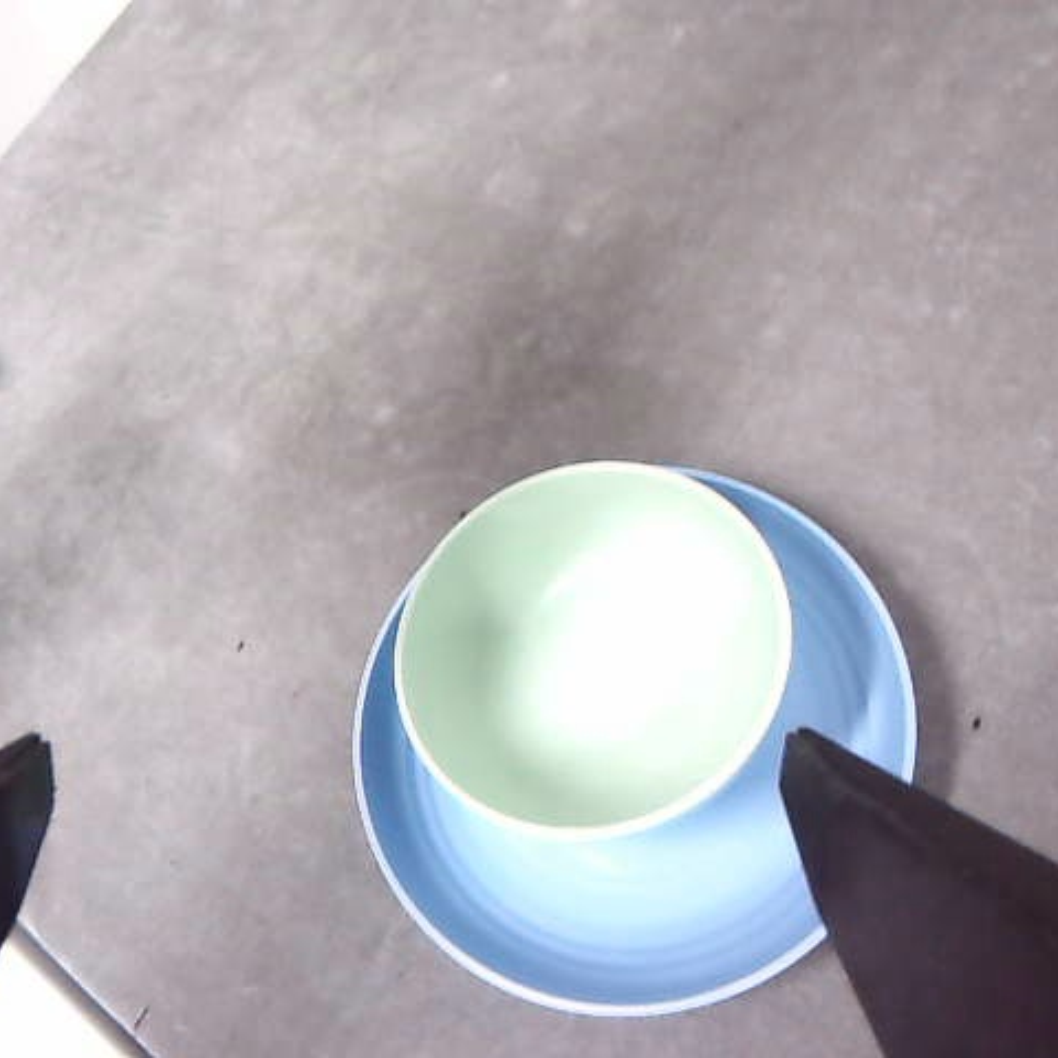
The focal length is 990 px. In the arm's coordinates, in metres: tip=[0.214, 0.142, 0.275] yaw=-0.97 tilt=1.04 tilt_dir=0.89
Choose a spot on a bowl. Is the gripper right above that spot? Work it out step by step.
Bowl: at (596, 644)
Where the gripper would land: (768, 1040)
Offset right in the image ≈ -0.036 m
Offset up in the image ≈ 0.140 m
Image right, in the arm's axes = (cos(yaw), sin(yaw)) = (cos(-0.97), sin(-0.97)) = (0.565, -0.825)
Image up, in the arm's axes = (-sin(yaw), cos(yaw)) = (0.825, 0.565)
Move = offset right × image right + offset up × image up = -0.036 × (0.565, -0.825) + 0.140 × (0.825, 0.565) = (0.095, 0.109) m
New position = tip + move = (0.214, 0.142) + (0.095, 0.109) = (0.309, 0.251) m
Distance to move = √(0.095² + 0.109²) = 0.145 m
Lined up (within 0.02 m)? 0.145 ≥ 0.02, so no
